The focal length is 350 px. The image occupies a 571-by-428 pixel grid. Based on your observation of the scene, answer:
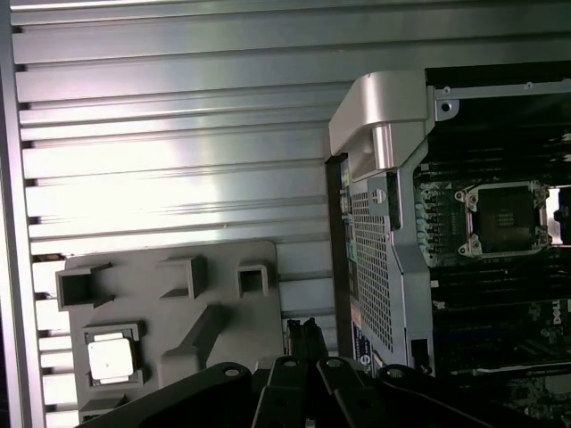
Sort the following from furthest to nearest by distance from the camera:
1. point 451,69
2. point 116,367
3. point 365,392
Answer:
point 116,367, point 451,69, point 365,392

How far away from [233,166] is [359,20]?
0.664 feet

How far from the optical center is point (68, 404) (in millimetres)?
369

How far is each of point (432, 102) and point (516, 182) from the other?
216mm

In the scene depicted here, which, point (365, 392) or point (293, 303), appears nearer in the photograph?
point (365, 392)

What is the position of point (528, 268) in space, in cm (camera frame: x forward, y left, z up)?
(35.9, -25.1, -4.9)

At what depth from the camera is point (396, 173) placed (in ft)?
0.723

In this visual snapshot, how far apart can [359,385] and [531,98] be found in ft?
0.718

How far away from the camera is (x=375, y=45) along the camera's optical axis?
1.210ft

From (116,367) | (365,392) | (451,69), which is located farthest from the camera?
(116,367)

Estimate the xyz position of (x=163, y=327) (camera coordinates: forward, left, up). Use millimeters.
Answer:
(364, 124, -111)

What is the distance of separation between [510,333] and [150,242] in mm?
380

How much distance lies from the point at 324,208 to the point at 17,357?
1.174ft

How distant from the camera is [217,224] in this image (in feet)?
1.213

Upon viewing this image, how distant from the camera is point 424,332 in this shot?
20.6 cm

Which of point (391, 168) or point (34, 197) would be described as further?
point (34, 197)

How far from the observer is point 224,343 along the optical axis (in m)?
0.367

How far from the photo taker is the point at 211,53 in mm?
366

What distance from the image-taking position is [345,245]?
1.167 feet

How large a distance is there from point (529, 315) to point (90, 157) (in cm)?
48.5

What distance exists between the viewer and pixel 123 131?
366 millimetres

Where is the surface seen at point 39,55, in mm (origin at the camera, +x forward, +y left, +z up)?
(363, 254, 172)

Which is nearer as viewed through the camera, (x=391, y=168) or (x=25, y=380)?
(x=391, y=168)
